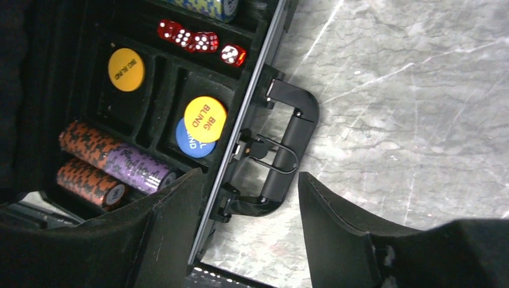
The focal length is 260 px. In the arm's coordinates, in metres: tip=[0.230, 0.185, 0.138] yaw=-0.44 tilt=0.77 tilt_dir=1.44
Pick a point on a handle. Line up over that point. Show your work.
Handle: at (289, 150)
Where the gripper would land: (284, 147)
Error right in the image ≈ 0.004 m
Error up in the image ≈ -0.004 m
Image right, in the arm's axes = (cos(yaw), sin(yaw)) = (cos(-0.44), sin(-0.44)) = (0.905, -0.426)
Image up, in the arm's axes = (-sin(yaw), cos(yaw)) = (0.426, 0.905)
Move = error right × image right + error up × image up = 0.004 × (0.905, -0.426) + (-0.004) × (0.426, 0.905) = (0.002, -0.005) m
Goal = tip + move = (0.230, 0.185) + (0.002, -0.005) = (0.232, 0.180) m
Distance to move = √(0.002² + (-0.005)²) = 0.005 m
Lined up already (within 0.02 m)? 0.005 < 0.02, so yes
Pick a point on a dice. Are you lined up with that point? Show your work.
Dice: at (198, 40)
Where the gripper would land: (284, 147)
Error right in the image ≈ -0.084 m
Error up in the image ≈ 0.101 m
Image right, in the arm's axes = (cos(yaw), sin(yaw)) = (cos(-0.44), sin(-0.44)) = (0.905, -0.426)
Image up, in the arm's axes = (-sin(yaw), cos(yaw)) = (0.426, 0.905)
Move = error right × image right + error up × image up = -0.084 × (0.905, -0.426) + 0.101 × (0.426, 0.905) = (-0.033, 0.127) m
Goal = tip + move = (0.230, 0.185) + (-0.033, 0.127) = (0.197, 0.312) m
Distance to move = √((-0.033)² + 0.127²) = 0.131 m
Lined up (within 0.02 m)? 0.131 ≥ 0.02, so no
